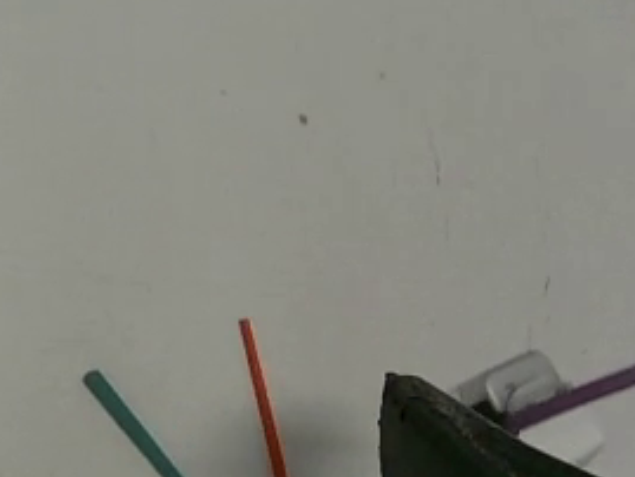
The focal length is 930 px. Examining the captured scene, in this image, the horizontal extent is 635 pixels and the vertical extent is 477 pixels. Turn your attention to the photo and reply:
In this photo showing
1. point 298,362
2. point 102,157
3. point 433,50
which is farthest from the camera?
point 433,50

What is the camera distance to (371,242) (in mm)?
542

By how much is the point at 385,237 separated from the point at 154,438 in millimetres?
194

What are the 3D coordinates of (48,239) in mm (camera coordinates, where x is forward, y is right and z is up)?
(399, -119, 0)

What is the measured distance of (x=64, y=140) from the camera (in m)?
0.410

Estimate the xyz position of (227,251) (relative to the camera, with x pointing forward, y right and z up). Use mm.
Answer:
(468, -46, -7)

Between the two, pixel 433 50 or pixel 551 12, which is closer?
pixel 433 50

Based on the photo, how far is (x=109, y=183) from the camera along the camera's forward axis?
1.391ft

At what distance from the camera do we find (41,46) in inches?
16.07

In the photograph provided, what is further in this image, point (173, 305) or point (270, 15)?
point (270, 15)

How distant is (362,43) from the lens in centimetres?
55.8

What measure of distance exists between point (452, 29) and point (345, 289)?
19.9cm

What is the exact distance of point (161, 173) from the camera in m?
0.446

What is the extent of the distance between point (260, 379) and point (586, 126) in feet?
1.184

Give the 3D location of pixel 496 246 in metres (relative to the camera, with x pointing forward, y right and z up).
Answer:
(0.622, 0.112, -0.006)

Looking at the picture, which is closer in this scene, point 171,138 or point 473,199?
point 171,138

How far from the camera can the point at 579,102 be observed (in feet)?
2.338

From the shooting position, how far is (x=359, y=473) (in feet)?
1.682

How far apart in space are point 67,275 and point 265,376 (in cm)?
12.4

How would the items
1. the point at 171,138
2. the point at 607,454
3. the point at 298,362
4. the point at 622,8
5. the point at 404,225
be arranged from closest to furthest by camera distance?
the point at 171,138 → the point at 298,362 → the point at 404,225 → the point at 607,454 → the point at 622,8

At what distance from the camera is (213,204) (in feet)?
1.529

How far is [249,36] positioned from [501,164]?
217 millimetres
